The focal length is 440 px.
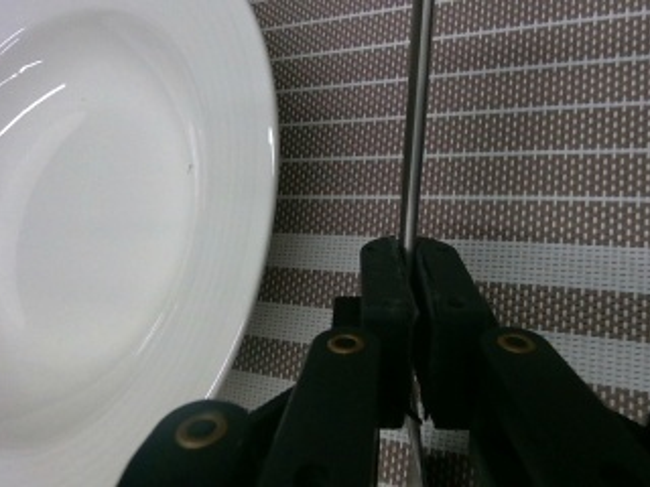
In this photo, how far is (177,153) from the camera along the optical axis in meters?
0.160

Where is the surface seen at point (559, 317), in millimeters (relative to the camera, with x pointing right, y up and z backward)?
(59, -19, -106)

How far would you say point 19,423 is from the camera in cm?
15.7

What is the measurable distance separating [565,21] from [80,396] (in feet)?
0.620

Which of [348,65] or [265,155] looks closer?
[265,155]

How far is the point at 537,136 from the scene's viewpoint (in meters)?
0.116

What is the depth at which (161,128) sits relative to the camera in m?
0.165

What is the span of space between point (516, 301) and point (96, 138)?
0.166 meters

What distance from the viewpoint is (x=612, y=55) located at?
0.362 feet

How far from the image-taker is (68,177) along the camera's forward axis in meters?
0.186

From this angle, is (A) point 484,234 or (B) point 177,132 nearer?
(A) point 484,234

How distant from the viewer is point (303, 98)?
15.2 centimetres

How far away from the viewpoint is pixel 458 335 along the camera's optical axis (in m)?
0.071

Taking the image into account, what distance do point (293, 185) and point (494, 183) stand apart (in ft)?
0.211

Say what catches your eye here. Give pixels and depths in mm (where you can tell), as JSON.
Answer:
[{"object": "striped placemat", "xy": [594, 153], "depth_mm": 109}, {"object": "utensil", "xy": [413, 122]}, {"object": "white plate", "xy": [88, 222], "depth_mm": 177}]

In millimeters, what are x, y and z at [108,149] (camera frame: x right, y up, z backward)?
(-83, 37, -178)

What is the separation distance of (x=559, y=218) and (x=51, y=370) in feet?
0.588

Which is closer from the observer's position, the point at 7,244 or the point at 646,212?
the point at 646,212
